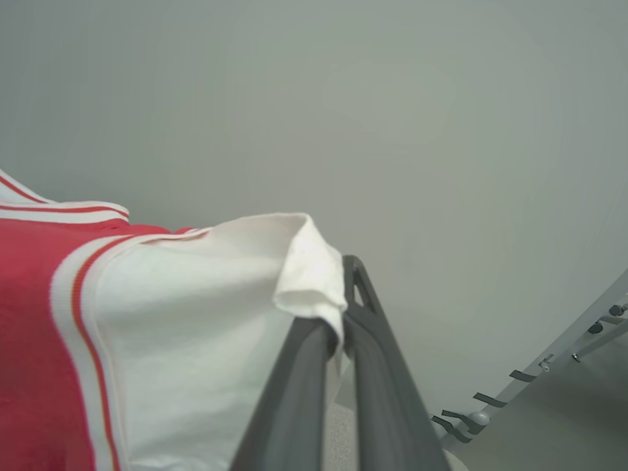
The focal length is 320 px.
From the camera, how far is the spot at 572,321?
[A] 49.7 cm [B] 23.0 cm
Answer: [A] 49.7 cm
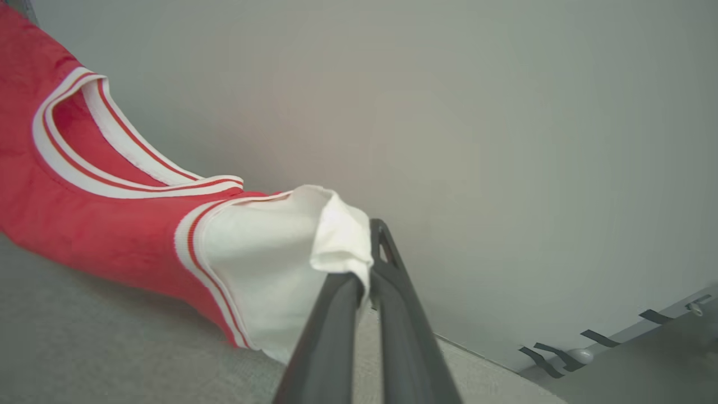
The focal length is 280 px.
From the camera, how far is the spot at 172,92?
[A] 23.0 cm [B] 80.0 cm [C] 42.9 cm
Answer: [C] 42.9 cm
